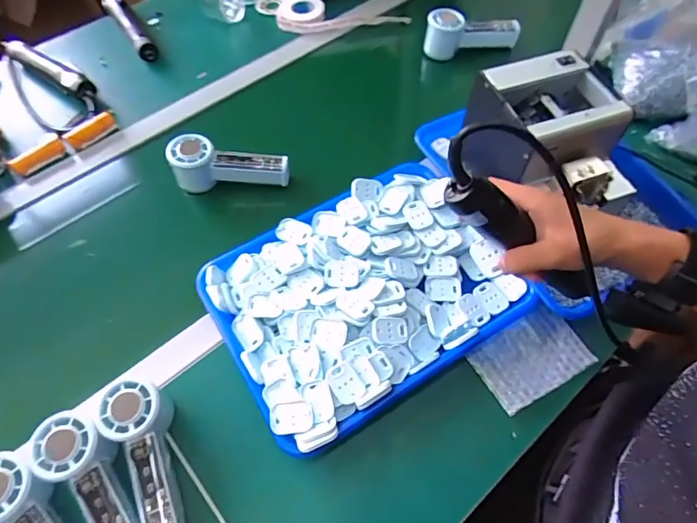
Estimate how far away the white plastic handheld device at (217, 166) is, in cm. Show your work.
Edges: (168, 163), (288, 163)
True span ≈ 16.6 cm
Span in the image = 288 - 168 = 120 px
Focal length ≈ 460 px
Distance = focal length · true span / span in the image = 460 · 16.6 / 120 = 63.6 cm
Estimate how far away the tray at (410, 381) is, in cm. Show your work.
Edges: (275, 441), (532, 291)
True span ≈ 34.6 cm
Span in the image = √((532 - 275)² + (441 - 291)²) = 298 px
Distance = focal length · true span / span in the image = 460 · 34.6 / 298 = 53.4 cm
